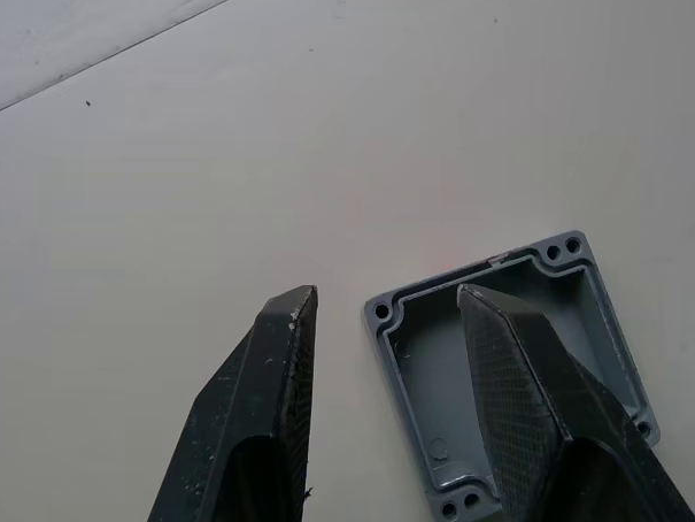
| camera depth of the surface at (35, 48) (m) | 0.141 |
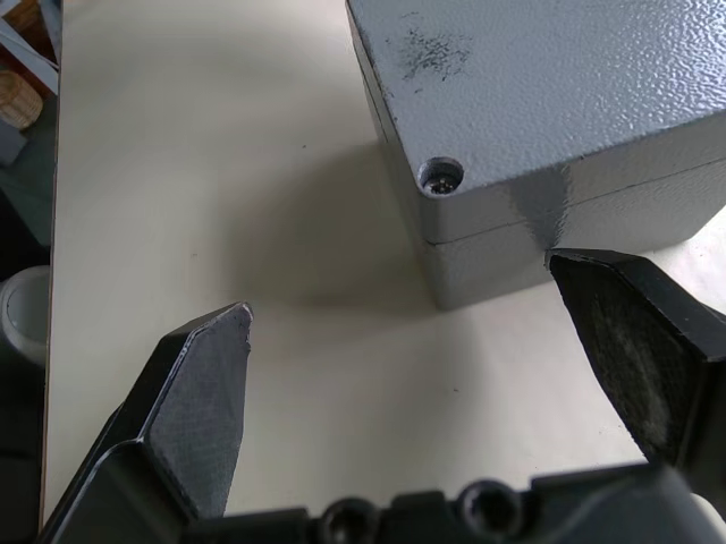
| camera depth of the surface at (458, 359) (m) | 0.113 |
